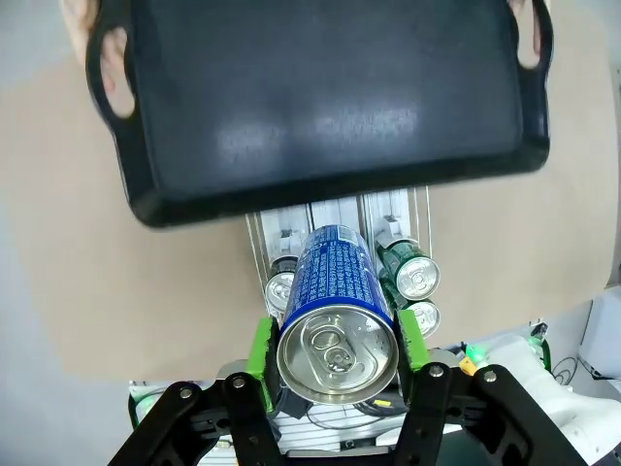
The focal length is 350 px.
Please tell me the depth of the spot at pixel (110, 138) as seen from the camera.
46.0 centimeters.
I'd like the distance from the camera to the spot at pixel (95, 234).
50.0 centimeters.
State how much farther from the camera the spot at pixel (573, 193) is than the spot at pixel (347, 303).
37.3 centimeters.
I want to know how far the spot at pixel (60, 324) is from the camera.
54.5 centimeters.
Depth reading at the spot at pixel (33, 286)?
52.3 centimeters.
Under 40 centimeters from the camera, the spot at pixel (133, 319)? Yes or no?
No.
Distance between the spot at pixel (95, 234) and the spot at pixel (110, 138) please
15.8 centimeters.
